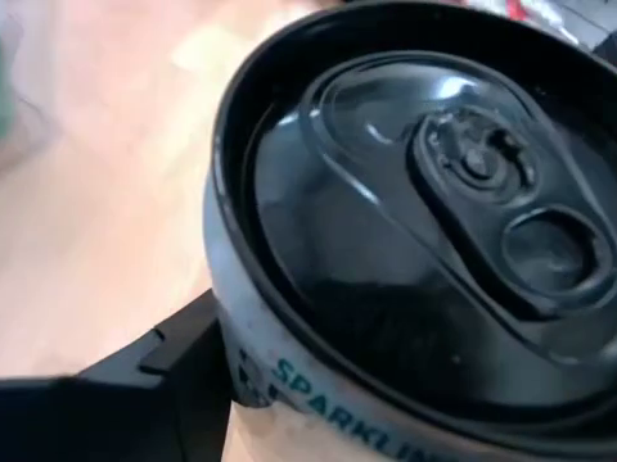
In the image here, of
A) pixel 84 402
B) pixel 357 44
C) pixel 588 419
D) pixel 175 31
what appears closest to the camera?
pixel 84 402

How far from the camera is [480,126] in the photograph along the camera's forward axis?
0.089 meters

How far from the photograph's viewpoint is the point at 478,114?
0.092 metres

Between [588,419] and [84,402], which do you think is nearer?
[84,402]

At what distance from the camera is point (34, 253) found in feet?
0.757

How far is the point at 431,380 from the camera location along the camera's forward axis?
66mm

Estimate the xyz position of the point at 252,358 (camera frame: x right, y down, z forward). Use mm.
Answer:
(-9, 20, 67)

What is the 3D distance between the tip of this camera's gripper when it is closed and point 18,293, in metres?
0.194

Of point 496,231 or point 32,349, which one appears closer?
point 496,231

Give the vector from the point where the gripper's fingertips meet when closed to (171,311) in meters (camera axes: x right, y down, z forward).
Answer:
(-0.090, 0.027, 0.133)

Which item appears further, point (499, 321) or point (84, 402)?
point (499, 321)

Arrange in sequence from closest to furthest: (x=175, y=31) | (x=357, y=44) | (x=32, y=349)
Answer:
(x=357, y=44), (x=32, y=349), (x=175, y=31)

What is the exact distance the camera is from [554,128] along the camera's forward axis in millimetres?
99

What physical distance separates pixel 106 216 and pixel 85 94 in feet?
0.371

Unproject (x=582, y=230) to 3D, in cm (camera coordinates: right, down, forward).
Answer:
(5.3, 0.0, 7.9)

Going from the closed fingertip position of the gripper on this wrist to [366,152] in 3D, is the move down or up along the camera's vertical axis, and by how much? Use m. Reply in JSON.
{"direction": "up", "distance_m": 0.035}

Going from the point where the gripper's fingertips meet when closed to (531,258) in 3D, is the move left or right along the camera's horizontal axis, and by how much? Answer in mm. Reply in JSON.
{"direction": "right", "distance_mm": 30}

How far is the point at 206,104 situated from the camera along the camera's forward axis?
1.167ft

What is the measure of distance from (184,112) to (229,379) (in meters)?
0.296

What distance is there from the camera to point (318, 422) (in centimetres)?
6.2

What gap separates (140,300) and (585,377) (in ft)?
0.730

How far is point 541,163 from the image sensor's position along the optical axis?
0.287 ft

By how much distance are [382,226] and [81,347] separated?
0.651 ft

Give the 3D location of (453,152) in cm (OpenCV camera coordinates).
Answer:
(2.9, -1.6, 8.4)

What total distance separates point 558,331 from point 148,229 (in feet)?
0.798

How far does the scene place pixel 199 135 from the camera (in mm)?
332

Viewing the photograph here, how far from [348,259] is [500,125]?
0.158ft
